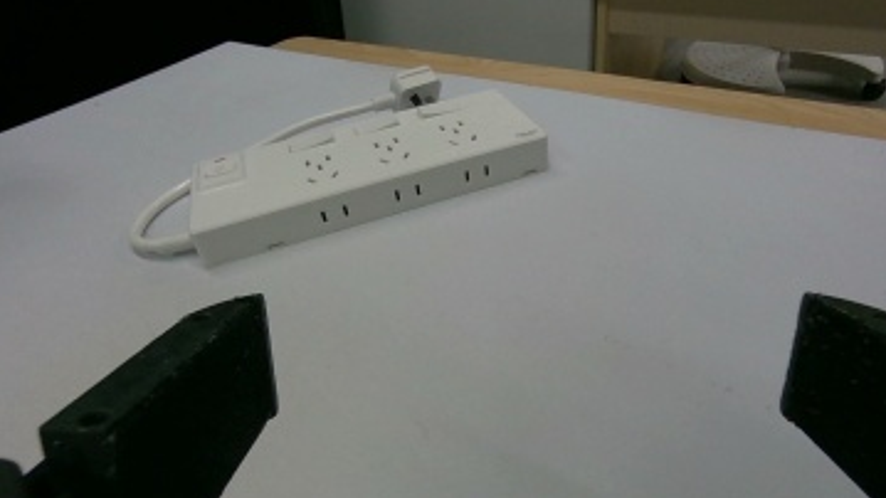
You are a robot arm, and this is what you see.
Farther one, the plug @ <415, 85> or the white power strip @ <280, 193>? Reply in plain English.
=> Looking at the plug @ <415, 85> and the white power strip @ <280, 193>, the one further back is the plug.
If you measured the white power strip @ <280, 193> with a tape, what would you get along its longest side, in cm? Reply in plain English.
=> The real-world length of the white power strip @ <280, 193> comes to approximately 20.7 centimetres.
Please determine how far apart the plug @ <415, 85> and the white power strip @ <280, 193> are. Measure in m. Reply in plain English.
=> Measured point to point, the plug @ <415, 85> and the white power strip @ <280, 193> are 0.145 metres apart.
